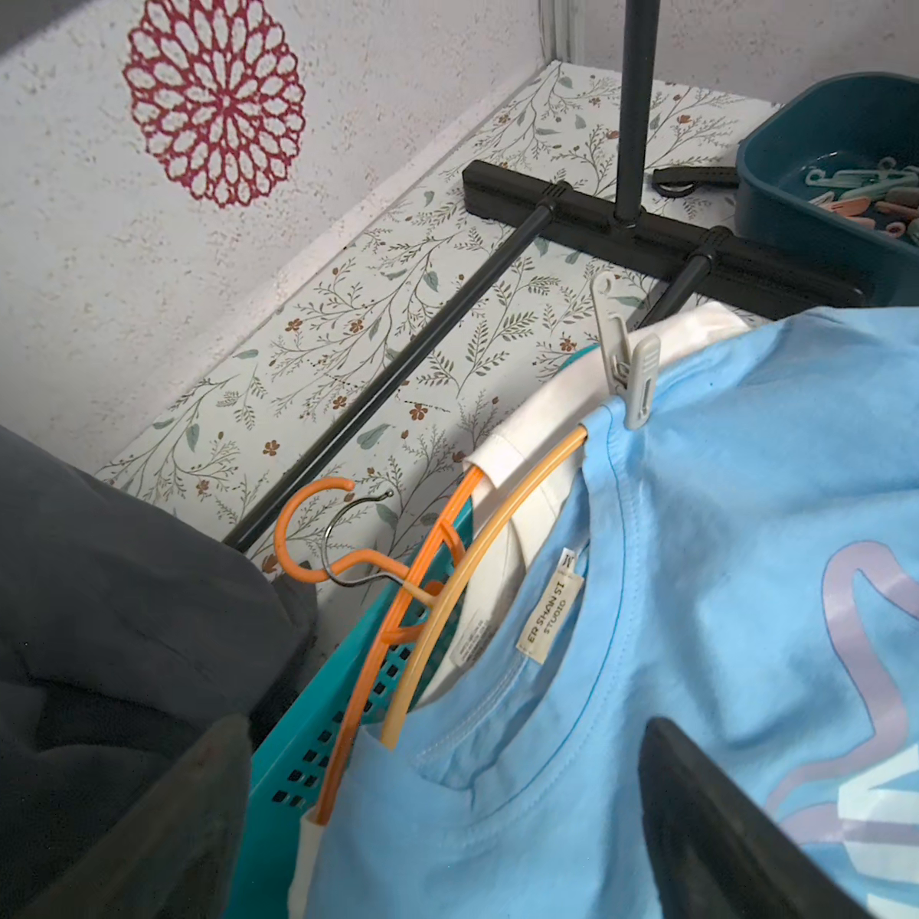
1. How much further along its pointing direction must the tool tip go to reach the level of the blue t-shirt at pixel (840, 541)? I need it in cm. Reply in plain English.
Moving straight along its axis, the tool tip reaches the level of the blue t-shirt at pixel (840, 541) after 10.4 cm.
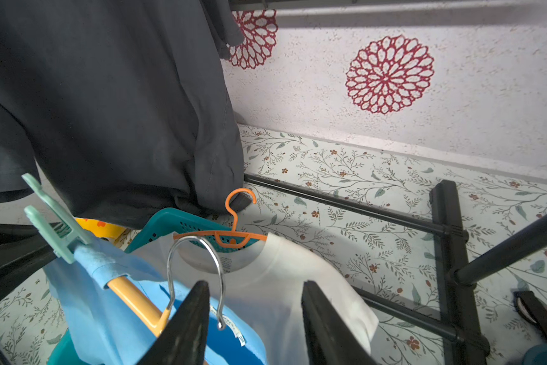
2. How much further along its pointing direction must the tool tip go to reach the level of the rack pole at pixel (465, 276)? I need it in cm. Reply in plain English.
Moving straight along its axis, the tool tip reaches the level of the rack pole at pixel (465, 276) after 15.7 cm.
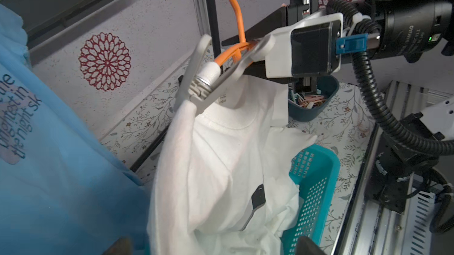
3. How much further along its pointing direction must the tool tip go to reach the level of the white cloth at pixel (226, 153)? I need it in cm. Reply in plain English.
Moving straight along its axis, the tool tip reaches the level of the white cloth at pixel (226, 153) after 10.0 cm.
